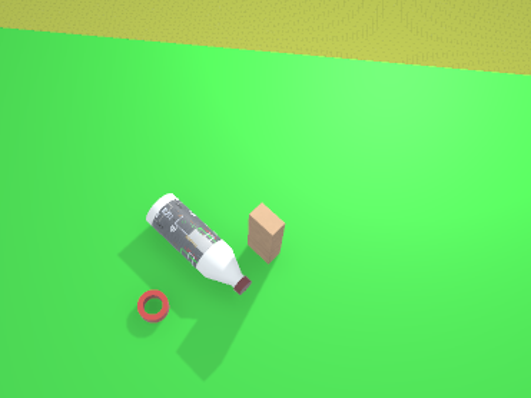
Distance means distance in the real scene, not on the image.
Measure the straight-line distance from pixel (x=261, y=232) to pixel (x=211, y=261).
9.8 cm
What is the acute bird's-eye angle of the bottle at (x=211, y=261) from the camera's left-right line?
43 deg
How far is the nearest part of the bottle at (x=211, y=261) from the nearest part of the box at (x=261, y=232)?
3.3 cm
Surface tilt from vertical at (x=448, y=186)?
90 deg
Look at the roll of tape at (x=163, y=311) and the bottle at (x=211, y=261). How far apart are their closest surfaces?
6.6 cm
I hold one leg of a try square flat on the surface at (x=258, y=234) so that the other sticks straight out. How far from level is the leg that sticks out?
1 deg
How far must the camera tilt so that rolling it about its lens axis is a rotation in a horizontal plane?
24 deg
